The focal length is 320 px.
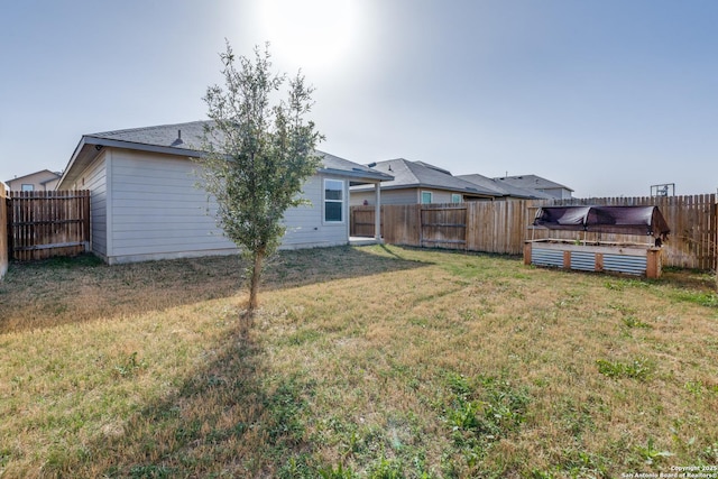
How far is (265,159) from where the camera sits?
4254 millimetres

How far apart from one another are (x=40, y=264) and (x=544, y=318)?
35.8 feet

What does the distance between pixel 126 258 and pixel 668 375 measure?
987cm

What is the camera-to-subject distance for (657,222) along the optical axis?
7.49 metres

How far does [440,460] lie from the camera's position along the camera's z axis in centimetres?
181

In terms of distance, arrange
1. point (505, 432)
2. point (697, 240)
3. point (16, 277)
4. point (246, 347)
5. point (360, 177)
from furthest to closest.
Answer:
1. point (360, 177)
2. point (697, 240)
3. point (16, 277)
4. point (246, 347)
5. point (505, 432)

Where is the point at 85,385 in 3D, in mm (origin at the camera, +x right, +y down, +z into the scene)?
(-2191, 1170, 2549)

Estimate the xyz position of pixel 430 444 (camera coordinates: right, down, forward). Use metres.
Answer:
(0.44, 1.26, 1.94)

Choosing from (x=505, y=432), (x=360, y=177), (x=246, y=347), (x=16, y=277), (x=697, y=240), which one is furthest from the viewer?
(x=360, y=177)

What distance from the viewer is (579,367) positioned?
9.52 feet

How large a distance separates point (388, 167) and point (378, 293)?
14.4 m

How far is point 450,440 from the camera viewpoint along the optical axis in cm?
199

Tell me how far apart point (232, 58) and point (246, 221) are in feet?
7.08

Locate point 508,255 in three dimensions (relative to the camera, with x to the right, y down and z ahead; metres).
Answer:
(5.22, 0.55, 11.07)

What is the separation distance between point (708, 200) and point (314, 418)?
35.1ft

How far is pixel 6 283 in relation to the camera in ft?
19.4

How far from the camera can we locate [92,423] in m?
2.09

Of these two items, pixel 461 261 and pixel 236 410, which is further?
pixel 461 261

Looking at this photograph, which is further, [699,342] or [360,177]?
[360,177]

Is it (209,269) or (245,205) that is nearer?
(245,205)

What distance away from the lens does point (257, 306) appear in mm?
4695

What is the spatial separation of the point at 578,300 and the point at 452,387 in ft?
13.0

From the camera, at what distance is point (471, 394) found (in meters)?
2.48
